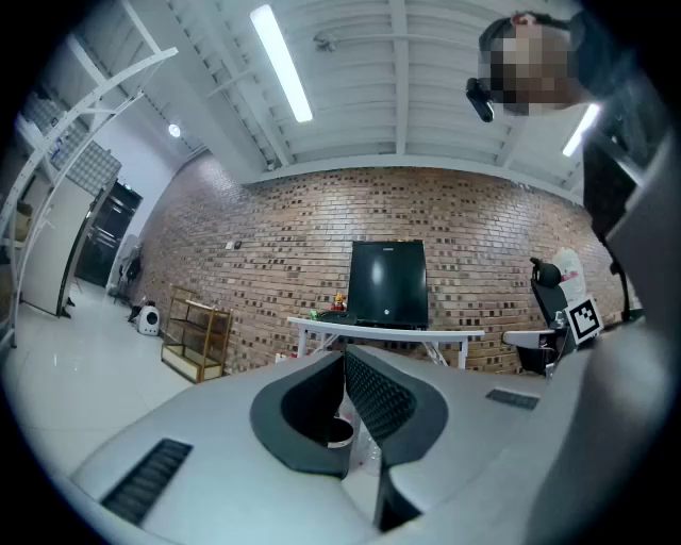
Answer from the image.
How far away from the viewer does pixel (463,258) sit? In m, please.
1.15m
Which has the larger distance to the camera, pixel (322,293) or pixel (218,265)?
Pixel (218,265)
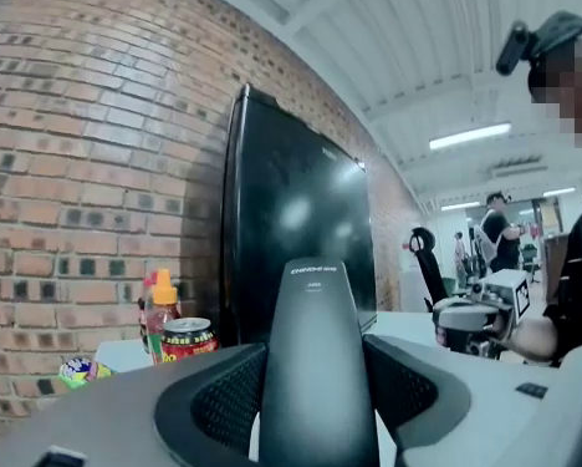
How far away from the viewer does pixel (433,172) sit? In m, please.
3.07m
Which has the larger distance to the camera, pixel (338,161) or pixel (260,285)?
Pixel (338,161)
